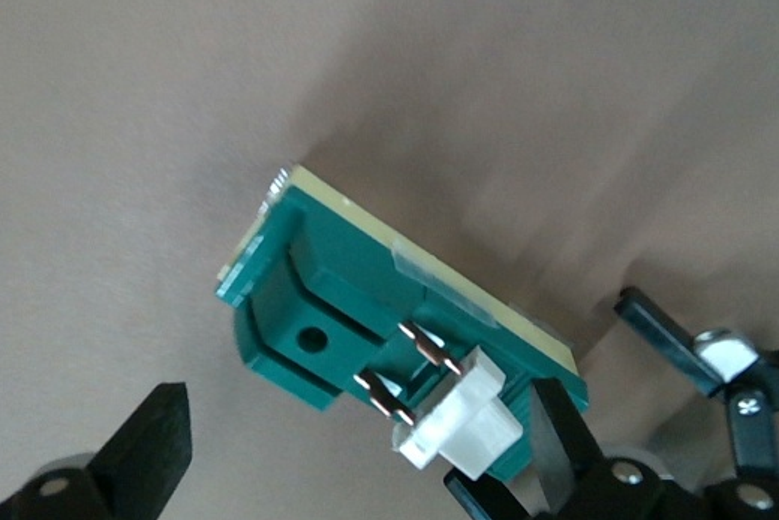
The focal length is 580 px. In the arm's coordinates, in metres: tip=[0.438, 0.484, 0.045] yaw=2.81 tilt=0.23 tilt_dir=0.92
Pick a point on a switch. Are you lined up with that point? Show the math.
Switch: pixel (352, 283)
Spot straight below the gripper: (360, 390)
Offset right in the picture ≈ -0.001 m
Offset up in the picture ≈ 0.036 m
Picture right, in the arm's axes = (cos(yaw), sin(yaw)) = (cos(2.81), sin(2.81)) = (-0.946, 0.326)
Picture up, in the arm's axes = (-sin(yaw), cos(yaw)) = (-0.326, -0.946)
Move = offset right × picture right + offset up × picture up = -0.001 × (-0.946, 0.326) + 0.036 × (-0.326, -0.946) = (-0.011, -0.034) m
New position = tip + move = (0.438, 0.484) + (-0.011, -0.034) = (0.427, 0.450) m
Distance to move = √((-0.011)² + (-0.034)²) = 0.036 m
Lined up (within 0.02 m)? 0.036 ≥ 0.02, so no
